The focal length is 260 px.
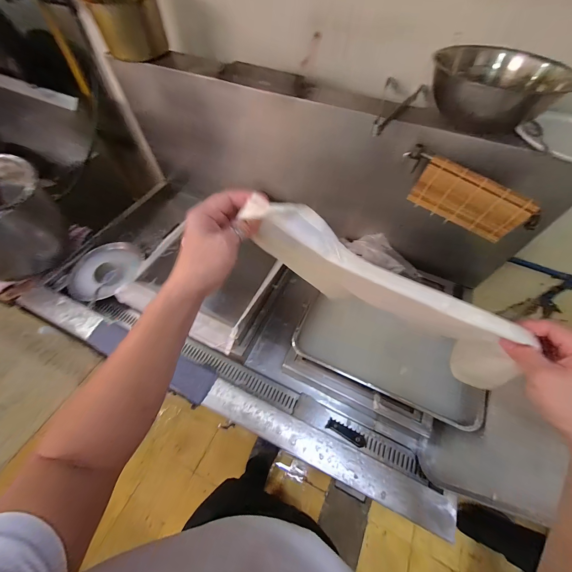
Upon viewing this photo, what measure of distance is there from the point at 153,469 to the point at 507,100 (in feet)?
6.15

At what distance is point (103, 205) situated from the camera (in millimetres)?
1442

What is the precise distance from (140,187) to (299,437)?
69.31 inches

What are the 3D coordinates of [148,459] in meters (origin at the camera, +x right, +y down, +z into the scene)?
(-0.705, 0.887, 1.315)

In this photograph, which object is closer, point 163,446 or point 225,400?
point 225,400

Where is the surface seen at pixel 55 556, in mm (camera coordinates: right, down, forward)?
(-185, 217, 206)

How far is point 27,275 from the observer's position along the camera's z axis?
2.960ft

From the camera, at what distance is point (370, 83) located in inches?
41.57

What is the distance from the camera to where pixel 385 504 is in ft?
1.99

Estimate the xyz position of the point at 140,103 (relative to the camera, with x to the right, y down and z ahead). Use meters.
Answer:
(-0.637, -0.799, 1.128)

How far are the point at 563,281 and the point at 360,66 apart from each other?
1.16 m

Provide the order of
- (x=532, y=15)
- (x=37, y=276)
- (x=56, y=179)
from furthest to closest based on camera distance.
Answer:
(x=56, y=179)
(x=37, y=276)
(x=532, y=15)

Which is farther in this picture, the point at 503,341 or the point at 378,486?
the point at 378,486

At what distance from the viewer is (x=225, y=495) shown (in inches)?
48.50

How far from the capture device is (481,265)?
0.88 m

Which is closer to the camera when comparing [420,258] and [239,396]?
[239,396]

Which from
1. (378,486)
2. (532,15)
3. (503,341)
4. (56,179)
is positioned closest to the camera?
(503,341)

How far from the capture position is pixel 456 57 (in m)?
0.59

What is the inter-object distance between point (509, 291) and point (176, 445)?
181.4 centimetres

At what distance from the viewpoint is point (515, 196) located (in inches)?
22.30

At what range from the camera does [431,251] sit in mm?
1000

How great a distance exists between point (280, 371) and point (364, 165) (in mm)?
827

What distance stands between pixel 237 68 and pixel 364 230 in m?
0.71
